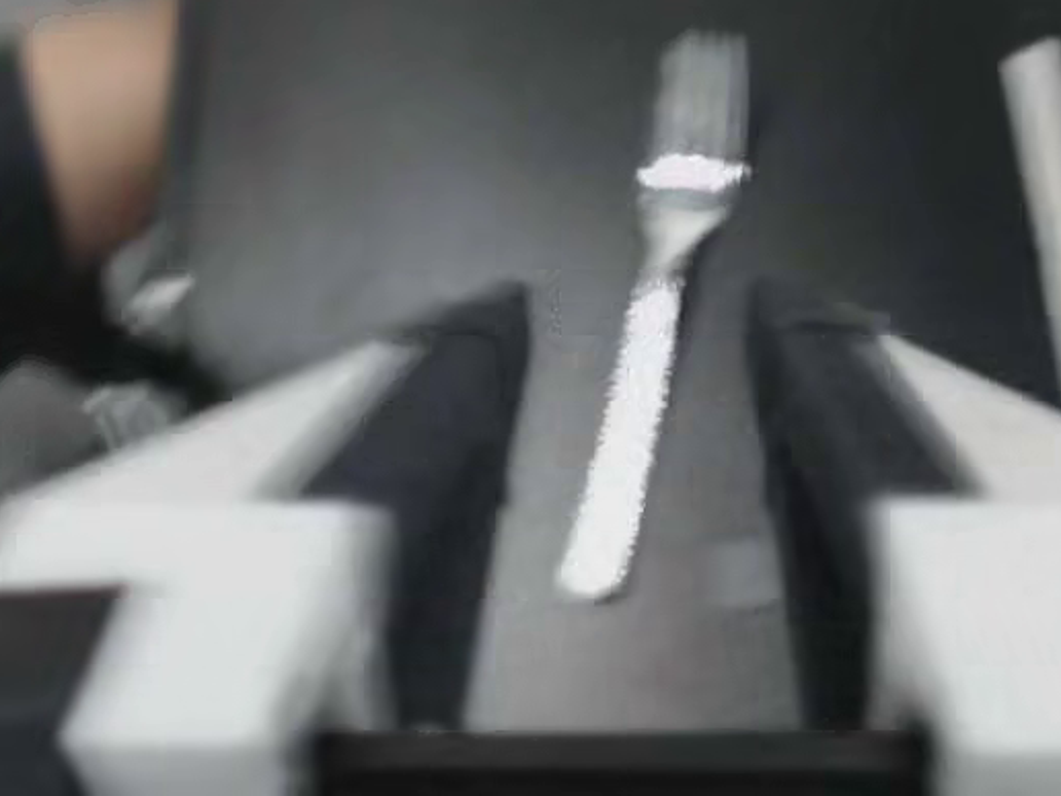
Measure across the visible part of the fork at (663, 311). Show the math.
True size ~ 19.1 cm
Edges: (601, 598), (723, 35)
Apparent size = sqrt((723 - 601)**2 + (598 - 35)**2) = 576 px
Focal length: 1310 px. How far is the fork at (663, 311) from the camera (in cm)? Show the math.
Depth = focal length * true size / apparent size = 1310 * 19.1 / 576 = 43.4 cm
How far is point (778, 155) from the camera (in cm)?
42.5
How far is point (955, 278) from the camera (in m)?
0.394
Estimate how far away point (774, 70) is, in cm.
43.6
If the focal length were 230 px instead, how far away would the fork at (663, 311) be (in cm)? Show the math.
Depth = focal length * true size / apparent size = 230 * 19.1 / 576 = 7.6 cm
